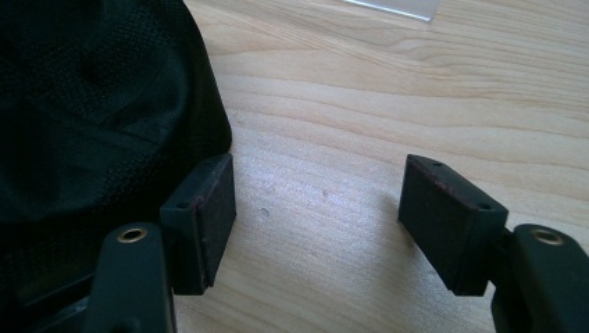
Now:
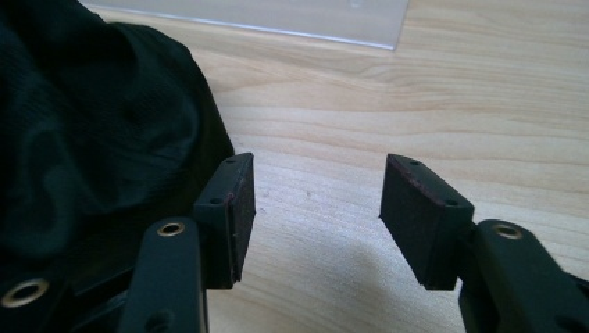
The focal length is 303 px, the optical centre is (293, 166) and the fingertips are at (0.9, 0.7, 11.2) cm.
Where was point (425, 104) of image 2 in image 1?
[468, 91]
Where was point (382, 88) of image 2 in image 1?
[416, 66]
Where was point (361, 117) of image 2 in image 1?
[391, 100]
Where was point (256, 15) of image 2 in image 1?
out of view
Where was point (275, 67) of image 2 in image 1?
[286, 30]
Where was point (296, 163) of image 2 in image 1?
[310, 152]
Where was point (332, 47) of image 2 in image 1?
[355, 13]
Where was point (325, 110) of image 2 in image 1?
[346, 88]
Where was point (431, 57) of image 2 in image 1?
[474, 35]
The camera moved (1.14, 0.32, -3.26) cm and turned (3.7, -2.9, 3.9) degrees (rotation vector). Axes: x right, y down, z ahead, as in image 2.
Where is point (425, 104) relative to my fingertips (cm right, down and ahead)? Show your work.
Match in image 1: (468, 91)
Lens distortion: small
With the camera's turn undone = (468, 91) rotated by (-3.7, 2.9, -3.9) degrees = (481, 97)
Parallax in x = 481 - 425 = 56 px
Pixels from centre = 481 - 293 = 188 px
Depth = (focal length * move right - pixels from centre * move ahead) / parallax = (303 * 1.14 - 188 * (-3.26)) / 56 = (345.42 - (-612.88)) / 56 = 958.3 / 56 = 17.1 cm
Right of the camera = (x - centre x) * depth / focal length = (425 - 293) * 17.1 / 303 = 7.4 cm
Down from the camera = (y - centre y) * depth / focal length = (104 - 166) * 17.1 / 303 = -3.5 cm
From the fingertips = (right, down, depth) - fingertips = (7.4, -3.5, 17.1) - (0.9, 0.7, 11.2) = (6.5, -4.2, 5.9) cm
Would the fingertips close on that exact spot? no
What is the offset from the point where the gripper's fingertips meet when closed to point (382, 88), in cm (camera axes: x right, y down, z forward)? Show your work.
Match in image 1: (416, 66)
Lens distortion: small
With the camera's turn undone = (416, 66) rotated by (-3.7, 2.9, -3.9) degrees = (425, 77)
Parallax in x = 425 - 382 = 43 px
Pixels from centre = 425 - 293 = 132 px
Depth = (focal length * move right - pixels from centre * move ahead) / parallax = (303 * 1.14 - 132 * (-3.26)) / 43 = (345.42 - (-430.32)) / 43 = 775.74 / 43 = 18.0 cm
Right of the camera = (x - centre x) * depth / focal length = (382 - 293) * 18.0 / 303 = 5.3 cm
Down from the camera = (y - centre y) * depth / focal length = (88 - 166) * 18.0 / 303 = -4.6 cm
From the fingertips = (right, down, depth) - fingertips = (5.3, -4.6, 18.0) - (0.9, 0.7, 11.2) = (4.4, -5.3, 6.8) cm
Would the fingertips close on that exact spot? no
